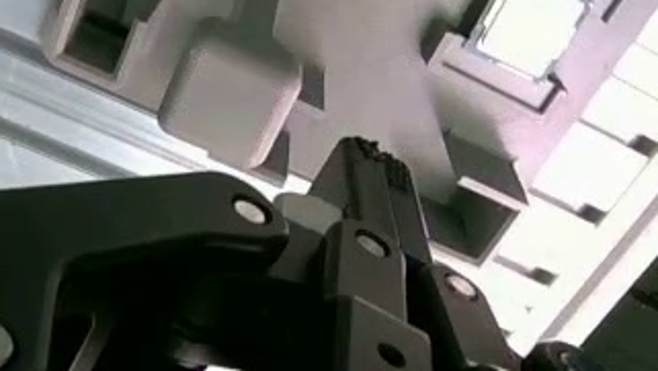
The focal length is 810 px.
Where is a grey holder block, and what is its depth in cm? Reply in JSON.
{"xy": [107, 15], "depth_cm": 31.6}
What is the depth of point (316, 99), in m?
0.314
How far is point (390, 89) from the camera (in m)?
0.343
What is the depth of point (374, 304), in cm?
10.9
